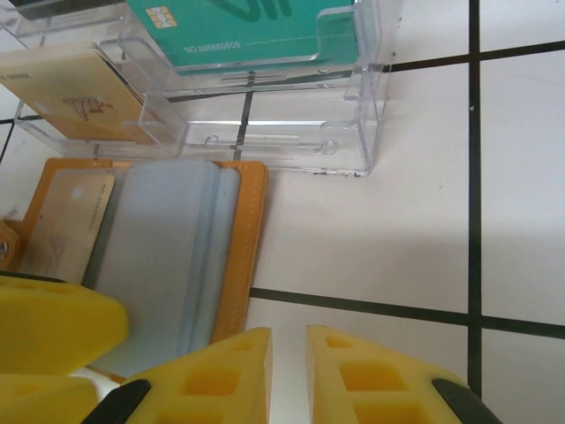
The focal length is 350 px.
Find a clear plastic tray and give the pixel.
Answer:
[291, 146]

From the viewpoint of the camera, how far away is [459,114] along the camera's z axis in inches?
5.14

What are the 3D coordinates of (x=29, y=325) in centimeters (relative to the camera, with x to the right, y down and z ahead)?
(-9.4, 4.1, 12.8)

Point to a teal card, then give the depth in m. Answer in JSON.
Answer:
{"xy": [239, 26], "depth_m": 0.129}

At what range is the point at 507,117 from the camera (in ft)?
0.41

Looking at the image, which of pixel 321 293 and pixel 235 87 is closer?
pixel 321 293

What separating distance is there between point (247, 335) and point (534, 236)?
0.10 m

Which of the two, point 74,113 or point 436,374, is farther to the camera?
point 74,113

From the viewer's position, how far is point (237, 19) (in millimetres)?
127

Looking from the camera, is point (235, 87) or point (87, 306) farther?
point (235, 87)

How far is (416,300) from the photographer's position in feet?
0.39

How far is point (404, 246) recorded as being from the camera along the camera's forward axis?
12.5 cm

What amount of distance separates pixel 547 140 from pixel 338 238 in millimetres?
78

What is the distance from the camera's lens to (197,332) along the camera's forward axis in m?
0.14

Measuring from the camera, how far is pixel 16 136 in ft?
0.81

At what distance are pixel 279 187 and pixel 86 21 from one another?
0.22 meters

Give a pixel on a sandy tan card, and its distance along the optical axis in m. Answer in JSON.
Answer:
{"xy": [75, 101], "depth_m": 0.169}

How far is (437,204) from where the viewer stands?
12.5 cm

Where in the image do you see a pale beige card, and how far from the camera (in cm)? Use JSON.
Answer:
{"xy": [66, 222], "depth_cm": 18.6}

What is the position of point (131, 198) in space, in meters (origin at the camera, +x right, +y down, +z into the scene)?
(-0.072, -0.008, 0.166)
